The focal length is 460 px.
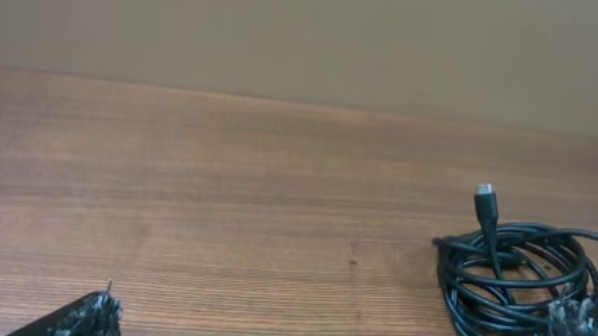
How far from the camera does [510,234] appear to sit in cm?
35.8

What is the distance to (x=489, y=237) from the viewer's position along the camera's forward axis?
337 mm

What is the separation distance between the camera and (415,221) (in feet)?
1.36

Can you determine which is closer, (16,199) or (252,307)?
(252,307)

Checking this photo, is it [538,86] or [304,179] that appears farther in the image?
[538,86]

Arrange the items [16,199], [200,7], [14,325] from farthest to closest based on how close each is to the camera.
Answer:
[200,7] → [16,199] → [14,325]

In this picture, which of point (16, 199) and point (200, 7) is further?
point (200, 7)

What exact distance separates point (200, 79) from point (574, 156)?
1.698 ft

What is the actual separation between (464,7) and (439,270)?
37.5 centimetres

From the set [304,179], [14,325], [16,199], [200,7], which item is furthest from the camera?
[200,7]

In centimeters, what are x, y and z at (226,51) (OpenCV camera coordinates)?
(-9.3, -15.2, 60.0)

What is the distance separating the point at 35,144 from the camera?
45.2cm

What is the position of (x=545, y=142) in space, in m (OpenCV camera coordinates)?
(0.351, -0.037, 0.615)

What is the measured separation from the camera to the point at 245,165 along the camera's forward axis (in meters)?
0.47

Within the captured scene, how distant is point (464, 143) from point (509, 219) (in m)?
0.16

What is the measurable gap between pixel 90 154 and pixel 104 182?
5.3cm

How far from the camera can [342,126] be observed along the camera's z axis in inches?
22.52

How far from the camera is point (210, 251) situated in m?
0.35

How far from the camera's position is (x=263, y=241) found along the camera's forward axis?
1.216ft

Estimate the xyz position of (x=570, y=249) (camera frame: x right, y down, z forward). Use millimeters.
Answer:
(215, 65, 341)

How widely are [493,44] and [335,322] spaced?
0.45 metres

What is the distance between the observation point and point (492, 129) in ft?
2.05

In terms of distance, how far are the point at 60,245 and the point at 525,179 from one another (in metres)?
0.47
